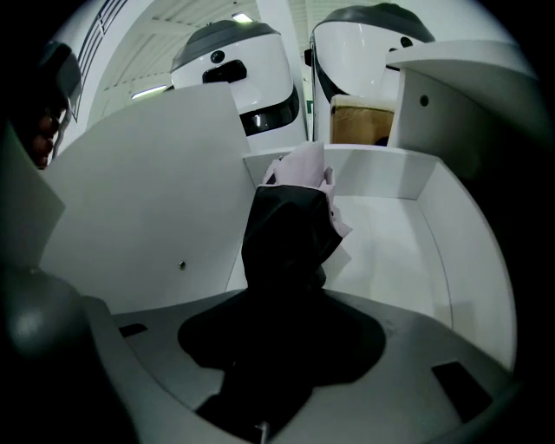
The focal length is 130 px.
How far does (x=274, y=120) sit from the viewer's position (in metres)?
0.486

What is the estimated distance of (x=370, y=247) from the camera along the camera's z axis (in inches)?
6.17

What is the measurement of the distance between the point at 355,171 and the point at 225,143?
0.186 meters

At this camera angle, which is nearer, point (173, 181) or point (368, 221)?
point (173, 181)

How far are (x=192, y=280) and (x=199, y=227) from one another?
0.178 ft

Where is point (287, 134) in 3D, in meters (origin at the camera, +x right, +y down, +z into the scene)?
(0.037, -0.415, 0.551)

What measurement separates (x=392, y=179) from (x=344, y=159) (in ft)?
0.290

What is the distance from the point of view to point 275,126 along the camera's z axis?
1.659 feet

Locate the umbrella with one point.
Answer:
(290, 230)

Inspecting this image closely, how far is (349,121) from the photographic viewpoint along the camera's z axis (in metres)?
0.216

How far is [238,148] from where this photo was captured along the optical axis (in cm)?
17.3

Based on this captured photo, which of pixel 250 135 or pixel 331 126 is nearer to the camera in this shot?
pixel 331 126

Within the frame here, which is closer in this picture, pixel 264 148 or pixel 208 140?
pixel 208 140

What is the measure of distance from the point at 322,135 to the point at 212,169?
672 mm

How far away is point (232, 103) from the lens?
0.478 ft

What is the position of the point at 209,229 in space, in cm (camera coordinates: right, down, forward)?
(-7.8, 0.8, 13.4)

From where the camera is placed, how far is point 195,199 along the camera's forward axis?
0.375ft

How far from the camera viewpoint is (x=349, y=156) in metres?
0.155
